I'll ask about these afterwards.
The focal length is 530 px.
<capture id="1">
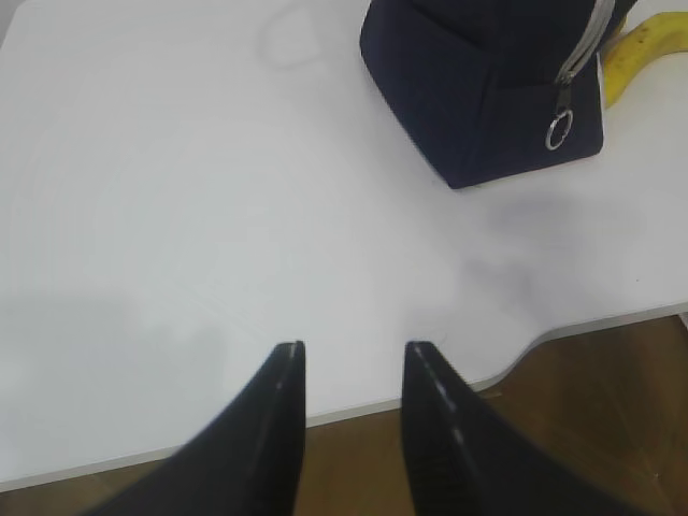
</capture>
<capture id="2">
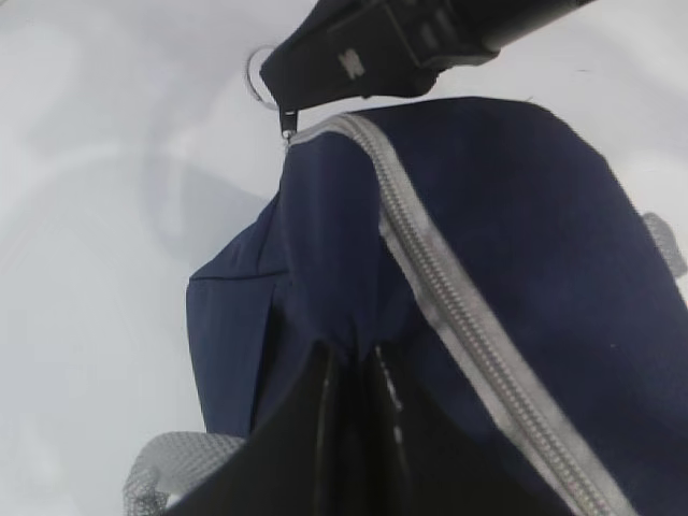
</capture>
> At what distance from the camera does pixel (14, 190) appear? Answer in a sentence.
The distance from the camera to pixel (14, 190) comes out to 387 millimetres.
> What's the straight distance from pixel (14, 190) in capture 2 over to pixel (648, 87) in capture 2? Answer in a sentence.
The straight-line distance between pixel (14, 190) in capture 2 and pixel (648, 87) in capture 2 is 500 millimetres.
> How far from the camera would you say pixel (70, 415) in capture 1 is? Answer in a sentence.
Measured from the camera, pixel (70, 415) in capture 1 is 360 millimetres away.
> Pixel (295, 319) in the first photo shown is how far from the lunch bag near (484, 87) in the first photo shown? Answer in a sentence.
As the crow flies, the lunch bag near (484, 87) in the first photo shown to pixel (295, 319) in the first photo shown is 215 millimetres.
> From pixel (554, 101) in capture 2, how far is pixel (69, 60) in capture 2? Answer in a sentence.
The vector from pixel (554, 101) in capture 2 to pixel (69, 60) in capture 2 has a length of 388 millimetres.
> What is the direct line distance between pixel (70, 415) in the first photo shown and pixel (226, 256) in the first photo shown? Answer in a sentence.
In the real scene, pixel (70, 415) in the first photo shown and pixel (226, 256) in the first photo shown are separated by 155 millimetres, point to point.
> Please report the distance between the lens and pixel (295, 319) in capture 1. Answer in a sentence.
Looking through the camera, pixel (295, 319) in capture 1 is about 392 millimetres away.
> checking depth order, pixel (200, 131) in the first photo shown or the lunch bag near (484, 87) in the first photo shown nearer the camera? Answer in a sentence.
Comparing pixel (200, 131) in the first photo shown and the lunch bag near (484, 87) in the first photo shown, the smaller distance from the camera belongs to the lunch bag near (484, 87) in the first photo shown.
